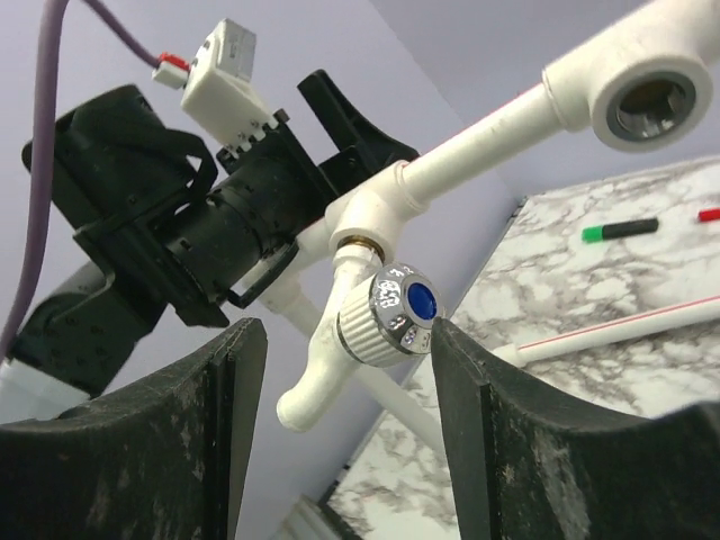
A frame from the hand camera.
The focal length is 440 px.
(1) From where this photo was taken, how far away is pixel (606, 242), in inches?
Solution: 26.5 in
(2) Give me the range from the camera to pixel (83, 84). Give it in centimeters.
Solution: 56.2 cm
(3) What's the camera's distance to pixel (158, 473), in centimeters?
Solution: 7.3 cm
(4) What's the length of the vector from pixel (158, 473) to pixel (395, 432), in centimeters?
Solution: 66.2 cm
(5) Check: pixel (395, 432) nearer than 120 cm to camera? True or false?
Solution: true
